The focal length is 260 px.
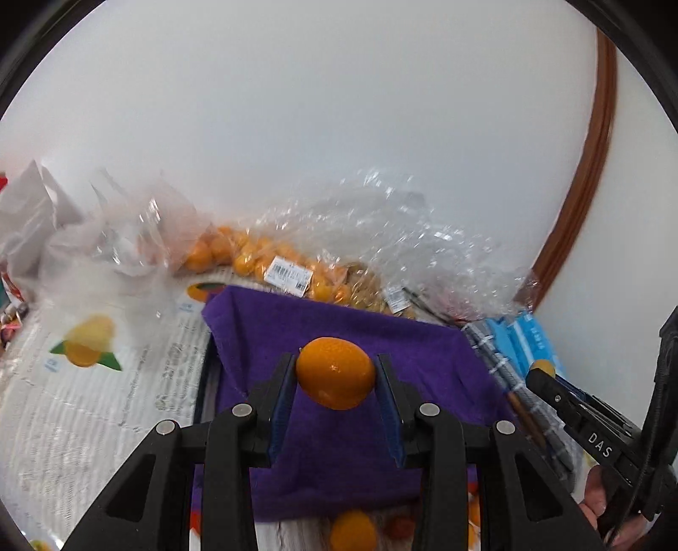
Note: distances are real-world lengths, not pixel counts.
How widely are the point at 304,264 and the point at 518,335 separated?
40.9 centimetres

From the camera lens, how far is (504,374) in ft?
0.967

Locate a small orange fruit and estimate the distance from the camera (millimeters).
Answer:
(336, 373), 104 millimeters

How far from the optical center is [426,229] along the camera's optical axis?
42.1 cm

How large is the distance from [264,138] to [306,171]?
8.3 cm

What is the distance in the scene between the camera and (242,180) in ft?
1.149

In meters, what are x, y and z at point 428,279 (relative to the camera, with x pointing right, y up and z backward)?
(0.163, 0.025, -0.430)

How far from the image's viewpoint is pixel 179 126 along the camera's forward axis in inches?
10.99

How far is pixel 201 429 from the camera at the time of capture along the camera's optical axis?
0.224 ft

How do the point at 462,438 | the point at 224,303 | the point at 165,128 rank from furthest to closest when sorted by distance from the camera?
the point at 165,128
the point at 224,303
the point at 462,438

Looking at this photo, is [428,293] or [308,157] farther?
[428,293]

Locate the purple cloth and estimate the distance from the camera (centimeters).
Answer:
(348, 441), 19.8 centimeters

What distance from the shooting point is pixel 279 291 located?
334mm

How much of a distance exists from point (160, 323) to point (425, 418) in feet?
0.848

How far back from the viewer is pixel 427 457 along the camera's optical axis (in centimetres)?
6.4

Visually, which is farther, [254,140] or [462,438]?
[254,140]

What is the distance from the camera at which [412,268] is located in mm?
420

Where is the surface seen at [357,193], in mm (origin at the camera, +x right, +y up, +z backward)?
(36, 159, -390)

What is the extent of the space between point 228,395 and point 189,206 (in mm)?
210
